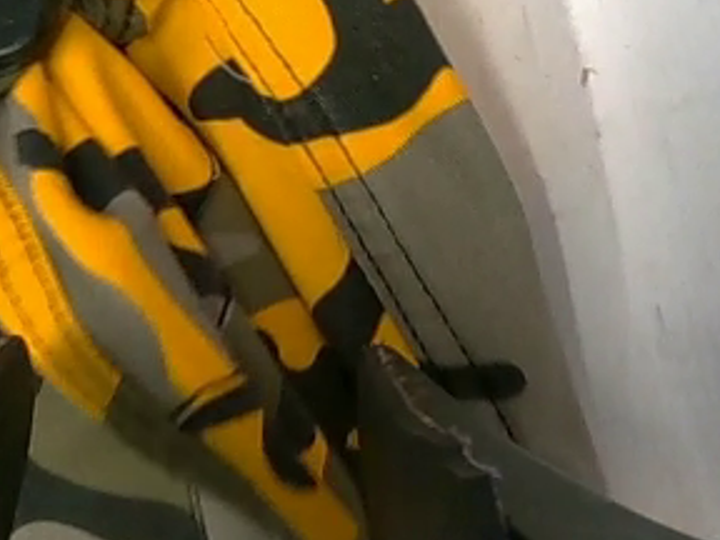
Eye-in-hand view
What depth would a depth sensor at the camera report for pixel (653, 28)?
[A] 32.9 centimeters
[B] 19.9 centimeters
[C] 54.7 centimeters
[B]
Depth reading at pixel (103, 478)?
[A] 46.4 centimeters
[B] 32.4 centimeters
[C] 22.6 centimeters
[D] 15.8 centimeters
[C]
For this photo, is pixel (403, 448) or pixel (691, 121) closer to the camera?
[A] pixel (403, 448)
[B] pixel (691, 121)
[A]
